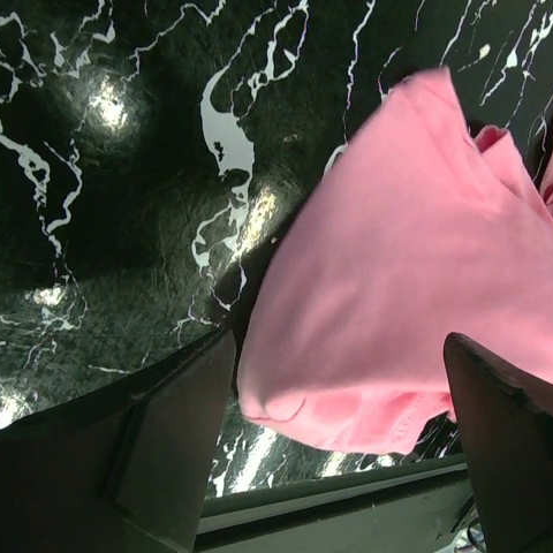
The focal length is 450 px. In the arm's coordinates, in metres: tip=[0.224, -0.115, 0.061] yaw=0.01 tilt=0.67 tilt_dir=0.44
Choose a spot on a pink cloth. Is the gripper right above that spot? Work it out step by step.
Pink cloth: at (426, 239)
Spot straight below the gripper: (274, 275)
Gap right in the picture ≈ 0.067 m
Gap up in the picture ≈ 0.003 m
Picture right, in the arm's axes = (cos(yaw), sin(yaw)) = (cos(0.01), sin(0.01)) = (1.000, 0.010)
Picture up, in the arm's axes = (-sin(yaw), cos(yaw)) = (-0.010, 1.000)
Move = gap right · picture right + gap up · picture up = 0.067 · (1.000, 0.010) + 0.003 · (-0.010, 1.000) = (0.067, 0.004) m
Goal = tip + move = (0.224, -0.115) + (0.067, 0.004) = (0.291, -0.111) m
Length of the move = √(0.067² + 0.004²) = 0.067 m
Lined up (within 0.02 m)? 0.067 ≥ 0.02, so no
